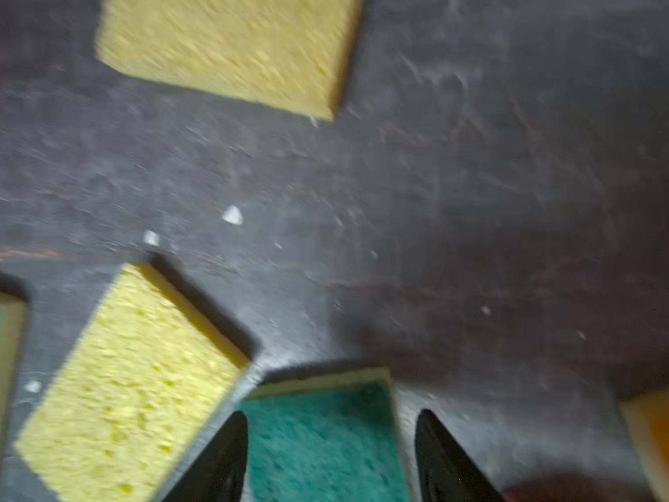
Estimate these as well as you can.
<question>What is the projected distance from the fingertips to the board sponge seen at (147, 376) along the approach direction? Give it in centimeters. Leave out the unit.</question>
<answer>4.5</answer>
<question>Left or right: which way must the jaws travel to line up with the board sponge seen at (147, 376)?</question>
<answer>left</answer>
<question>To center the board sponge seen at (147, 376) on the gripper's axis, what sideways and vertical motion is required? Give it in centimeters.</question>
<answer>left: 8.5 / down: 2.5</answer>
